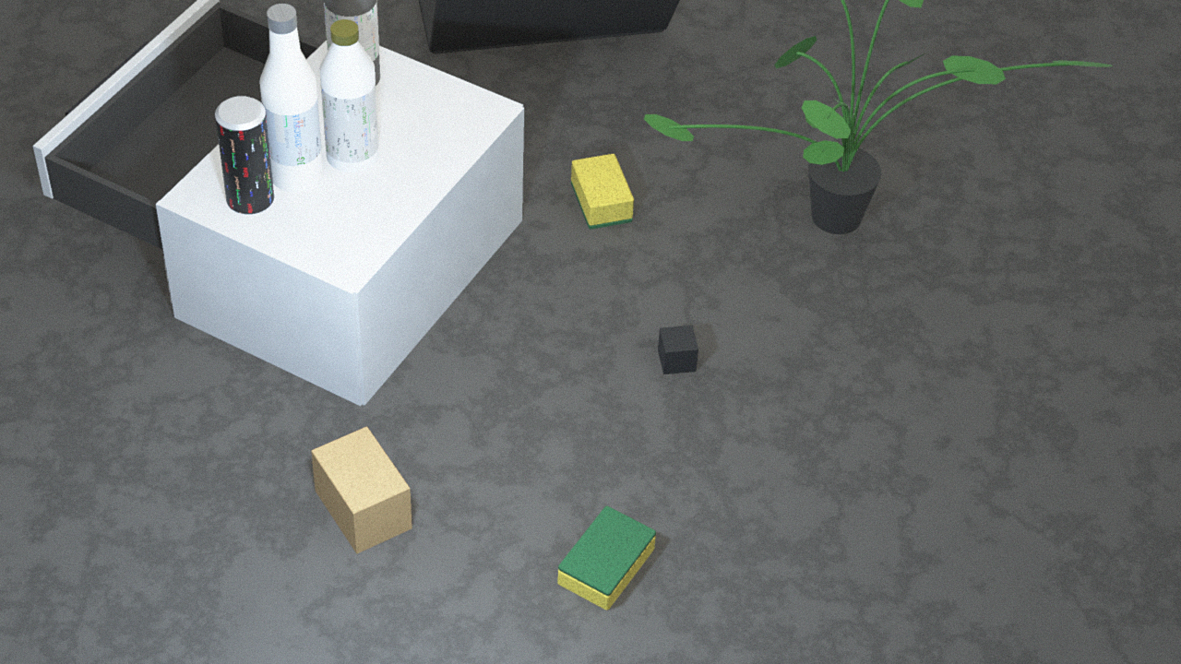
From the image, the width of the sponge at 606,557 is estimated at 0.07 m.
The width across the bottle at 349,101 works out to 0.06 m.
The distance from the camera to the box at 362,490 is 2.16 m.
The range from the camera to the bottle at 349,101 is 2.24 m.
